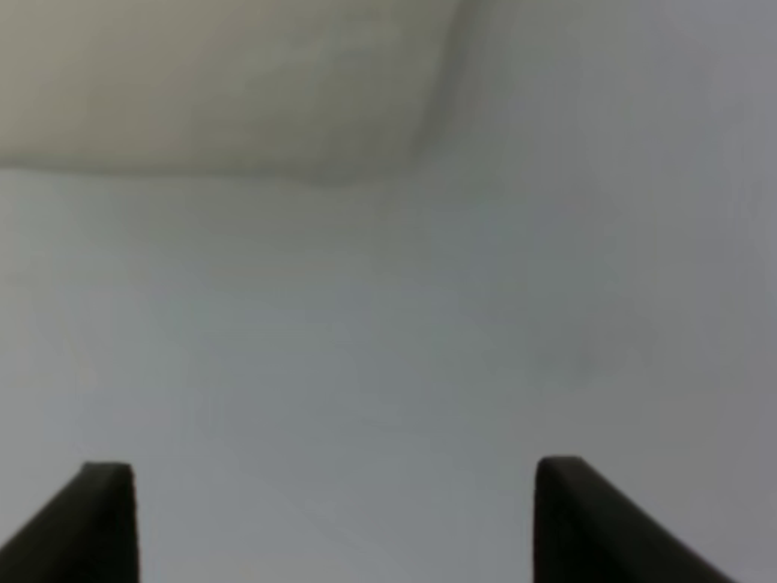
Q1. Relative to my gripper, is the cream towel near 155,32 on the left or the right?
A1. It's left for the cream towel near 155,32.

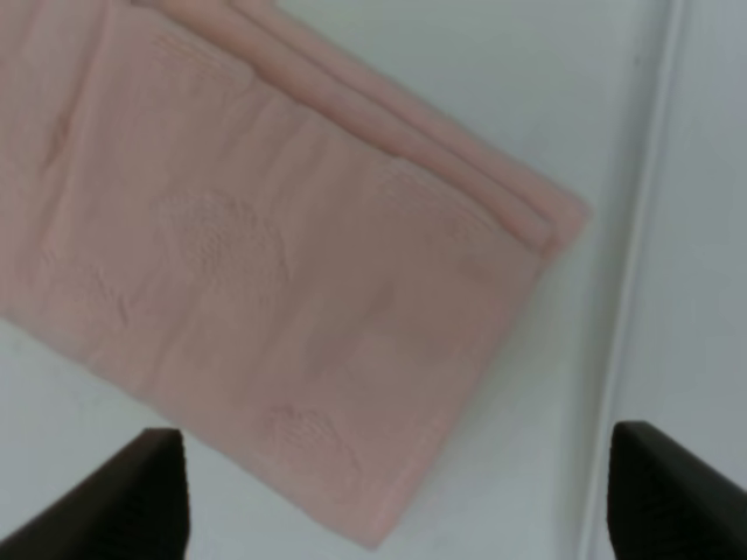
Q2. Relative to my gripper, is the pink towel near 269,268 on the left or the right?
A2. It's left for the pink towel near 269,268.

